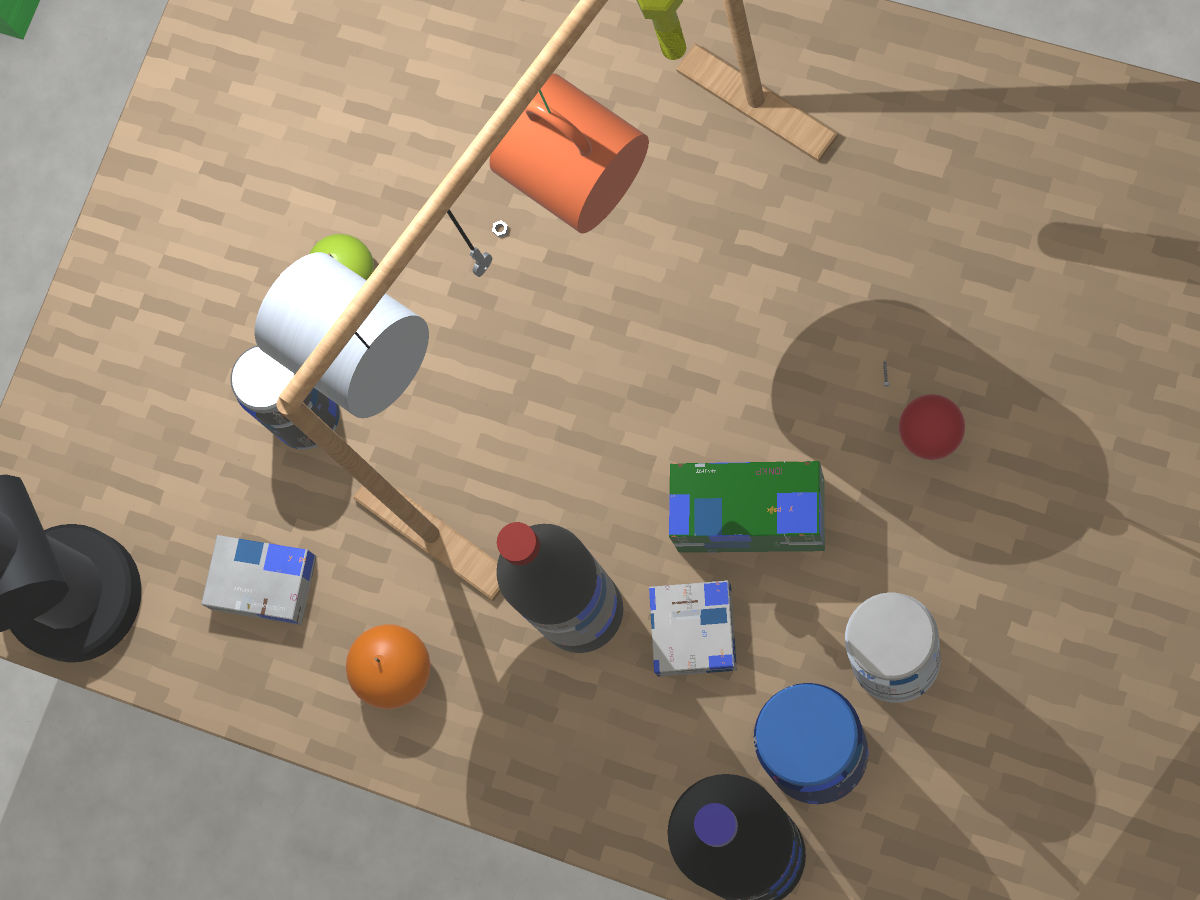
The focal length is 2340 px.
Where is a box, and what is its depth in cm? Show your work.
Location: (747, 507)
Endpoints: (669, 507), (824, 506)
Span in pixels = sqrt((824 - 669)**2 + (507 - 506)**2) = 155 px
Physical span ~ 13.1 cm
Distance = focal length * physical span / span in pixels = 2340 * 13.1 / 155 = 197.8 cm
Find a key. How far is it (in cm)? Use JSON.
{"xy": [481, 261], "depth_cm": 178.3}
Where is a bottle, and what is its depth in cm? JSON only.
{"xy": [736, 840], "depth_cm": 169.9}
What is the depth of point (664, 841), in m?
1.991
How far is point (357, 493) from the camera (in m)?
2.094
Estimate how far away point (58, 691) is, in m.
2.871
